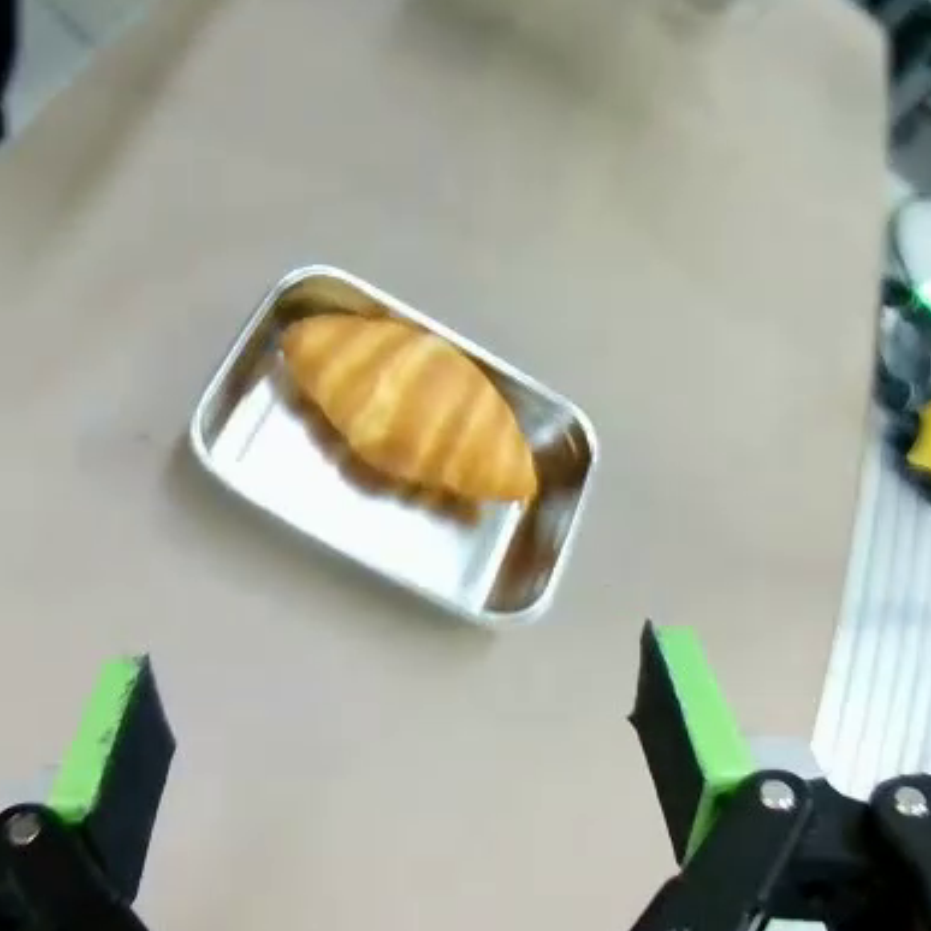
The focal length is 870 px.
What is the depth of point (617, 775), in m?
0.426
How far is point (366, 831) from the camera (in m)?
0.379
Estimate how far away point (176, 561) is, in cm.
40.6
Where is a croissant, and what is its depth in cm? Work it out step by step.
Position in the image: (414, 407)
Opposite edges: (322, 315), (506, 499)
Span in pixels = sqrt((506 - 322)^2 + (499 - 315)^2) = 260 px
Real span ≈ 13.1 cm
Distance from the camera = focal length * real span / span in pixels = 870 * 13.1 / 260 = 43.8 cm
